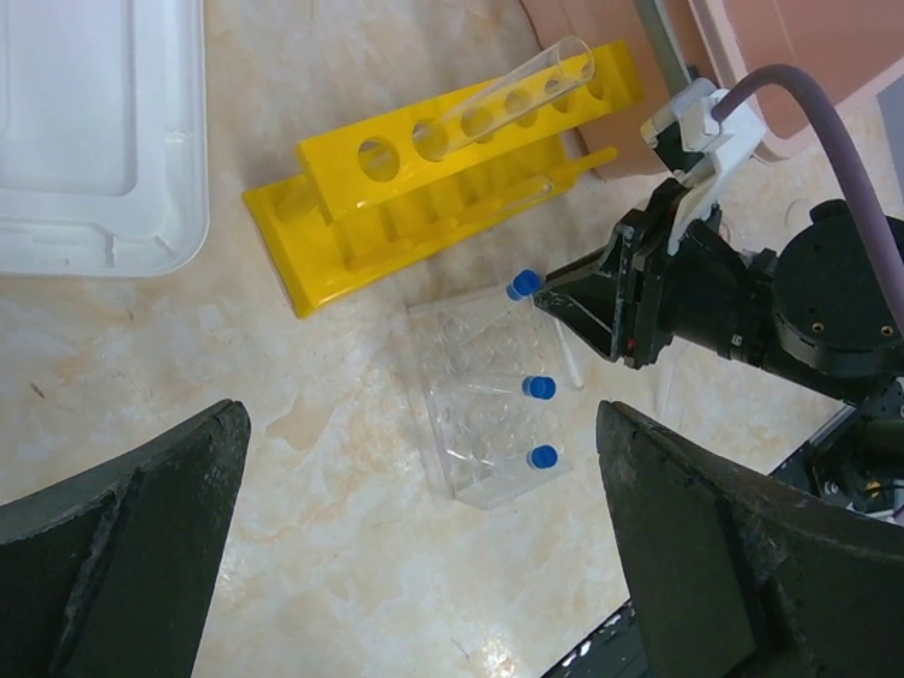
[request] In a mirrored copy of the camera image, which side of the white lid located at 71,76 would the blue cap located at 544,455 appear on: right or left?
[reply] left
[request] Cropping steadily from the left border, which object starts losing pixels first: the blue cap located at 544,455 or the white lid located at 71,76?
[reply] the white lid
